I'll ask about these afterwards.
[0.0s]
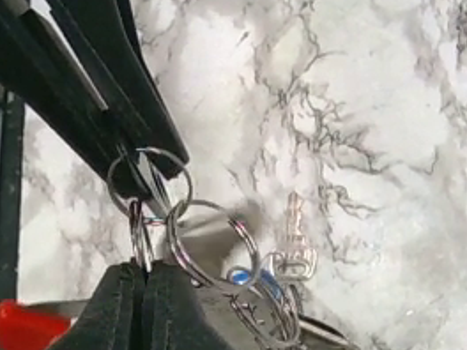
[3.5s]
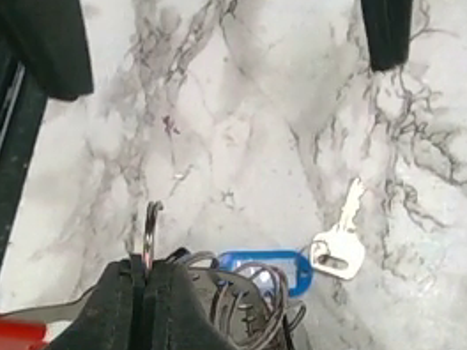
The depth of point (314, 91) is 0.378 m.
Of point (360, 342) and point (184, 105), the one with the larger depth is point (184, 105).
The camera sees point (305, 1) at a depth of 0.410 m.
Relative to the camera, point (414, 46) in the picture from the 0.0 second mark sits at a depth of 0.426 m.
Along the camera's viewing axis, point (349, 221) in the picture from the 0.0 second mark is 0.377 m out.
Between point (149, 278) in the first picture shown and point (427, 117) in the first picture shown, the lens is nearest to point (149, 278) in the first picture shown.
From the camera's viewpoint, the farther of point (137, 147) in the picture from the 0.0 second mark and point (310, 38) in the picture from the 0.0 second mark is point (310, 38) in the picture from the 0.0 second mark.
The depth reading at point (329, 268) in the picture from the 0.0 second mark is 0.366 m.
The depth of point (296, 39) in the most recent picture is 0.396 m.
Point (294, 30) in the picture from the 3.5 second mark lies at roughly 0.399 m from the camera.
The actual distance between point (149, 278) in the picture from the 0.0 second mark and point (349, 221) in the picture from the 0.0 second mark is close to 0.258 m.
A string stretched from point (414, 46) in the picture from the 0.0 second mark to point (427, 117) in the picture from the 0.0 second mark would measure 0.053 m.
